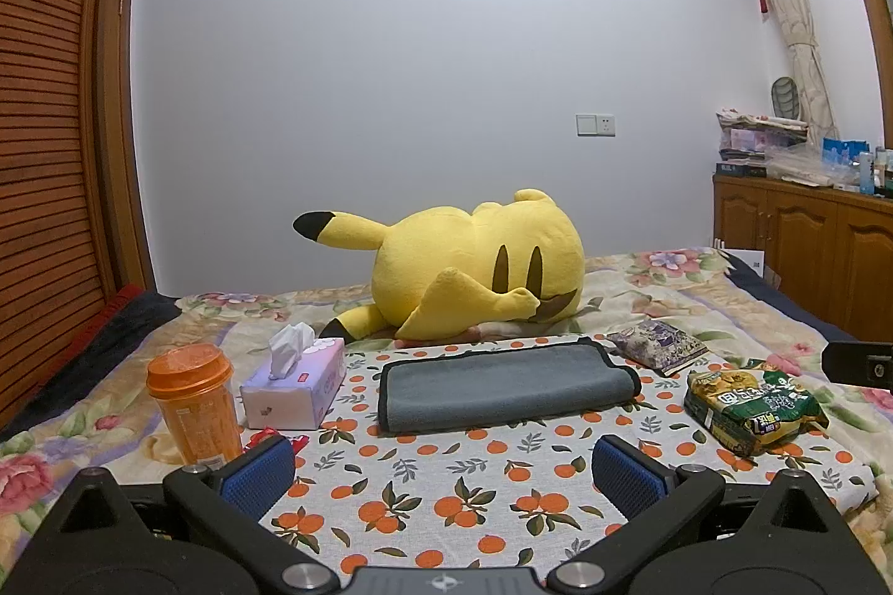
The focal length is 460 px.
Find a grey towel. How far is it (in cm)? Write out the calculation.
Location: (474, 388)
Endpoints: (378, 401), (631, 369)
Apparent span = √((631 − 378)² + (401 − 369)²) = 255 px
Real span ≈ 29.5 cm
Distance = focal length × real span ÷ apparent span = 460 × 29.5 ÷ 255 = 53.2 cm
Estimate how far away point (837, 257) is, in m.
1.086
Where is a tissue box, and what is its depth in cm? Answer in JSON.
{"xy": [295, 402], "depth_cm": 48.9}
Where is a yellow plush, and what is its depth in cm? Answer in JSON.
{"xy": [450, 270], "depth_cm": 68.8}
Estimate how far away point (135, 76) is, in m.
1.466
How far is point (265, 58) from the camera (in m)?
1.521
